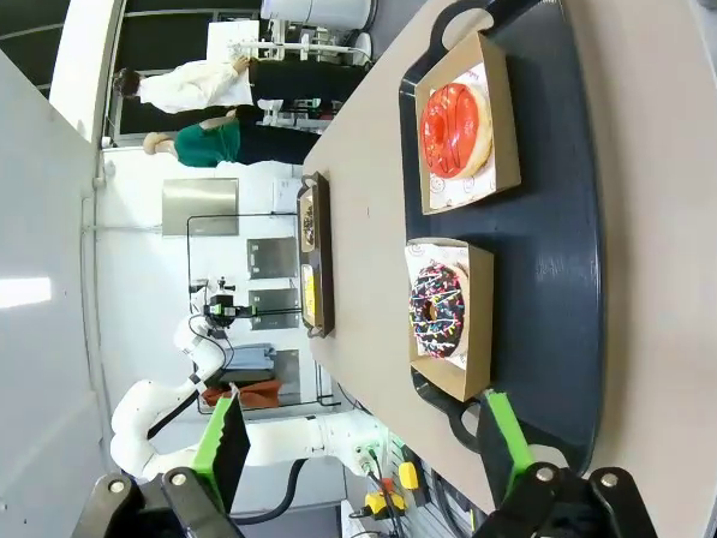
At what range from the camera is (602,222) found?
252mm

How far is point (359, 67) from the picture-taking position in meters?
2.723

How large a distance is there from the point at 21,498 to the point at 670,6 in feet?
10.679

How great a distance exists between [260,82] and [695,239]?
2475 millimetres

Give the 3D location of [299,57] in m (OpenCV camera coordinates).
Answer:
(-0.460, -1.674, 3.146)

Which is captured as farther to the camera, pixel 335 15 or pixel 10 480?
pixel 335 15

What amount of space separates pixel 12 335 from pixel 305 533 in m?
3.430

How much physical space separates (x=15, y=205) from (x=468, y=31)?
305.4 centimetres

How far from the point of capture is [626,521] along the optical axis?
0.068m

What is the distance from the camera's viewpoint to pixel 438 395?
0.452m

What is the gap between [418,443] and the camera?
1.810 feet

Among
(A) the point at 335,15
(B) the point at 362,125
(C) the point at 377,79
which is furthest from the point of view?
(A) the point at 335,15

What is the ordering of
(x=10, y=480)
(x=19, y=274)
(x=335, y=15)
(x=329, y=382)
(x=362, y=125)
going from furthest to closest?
(x=329, y=382), (x=335, y=15), (x=19, y=274), (x=10, y=480), (x=362, y=125)

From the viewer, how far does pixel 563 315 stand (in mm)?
296

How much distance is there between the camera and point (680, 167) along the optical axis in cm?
19.8

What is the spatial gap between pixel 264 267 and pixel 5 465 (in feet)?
10.187

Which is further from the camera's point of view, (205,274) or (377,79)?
(205,274)

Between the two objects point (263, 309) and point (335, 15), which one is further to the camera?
point (263, 309)

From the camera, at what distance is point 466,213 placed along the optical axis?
16.52 inches

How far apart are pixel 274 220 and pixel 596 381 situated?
436.9 cm

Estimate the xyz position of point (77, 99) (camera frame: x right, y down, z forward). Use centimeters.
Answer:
(-269.4, -166.0, 336.8)

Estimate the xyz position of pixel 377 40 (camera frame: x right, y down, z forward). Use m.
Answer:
(0.146, -1.732, 2.993)

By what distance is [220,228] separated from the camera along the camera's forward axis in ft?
14.151
